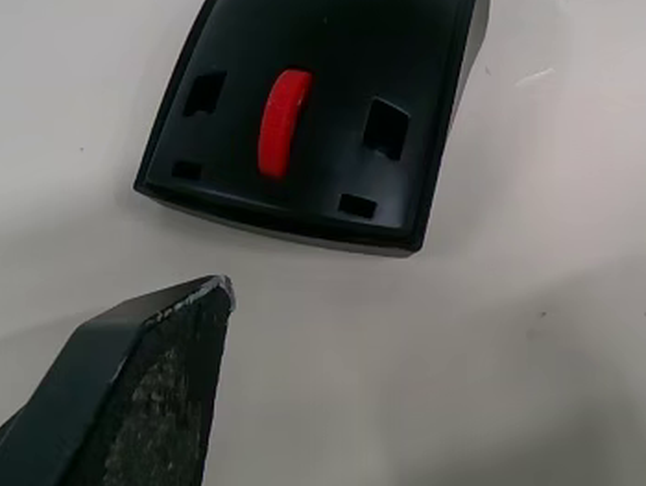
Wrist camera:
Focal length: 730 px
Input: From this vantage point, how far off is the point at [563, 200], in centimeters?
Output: 15.3 centimeters.
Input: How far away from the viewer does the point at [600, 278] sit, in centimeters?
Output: 13.9 centimeters.
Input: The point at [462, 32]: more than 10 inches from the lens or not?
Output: No.
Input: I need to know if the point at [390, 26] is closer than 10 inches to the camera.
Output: Yes.
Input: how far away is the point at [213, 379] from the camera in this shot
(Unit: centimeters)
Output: 9.9 centimeters.
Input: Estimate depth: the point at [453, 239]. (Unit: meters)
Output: 0.153 meters.
